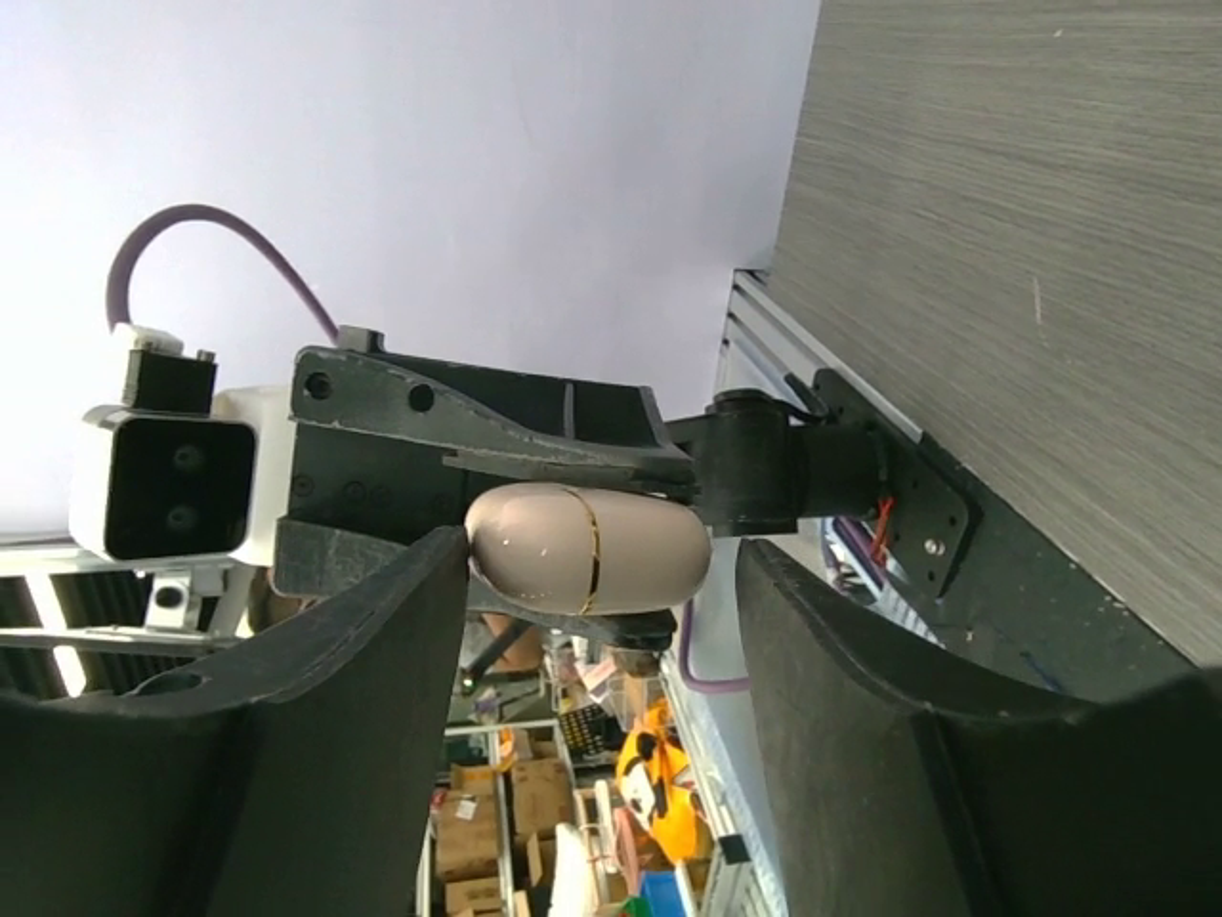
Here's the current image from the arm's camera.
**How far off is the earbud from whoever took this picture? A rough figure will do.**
14 centimeters.

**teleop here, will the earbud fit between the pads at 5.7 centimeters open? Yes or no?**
Yes.

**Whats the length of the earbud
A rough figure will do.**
5 centimeters.

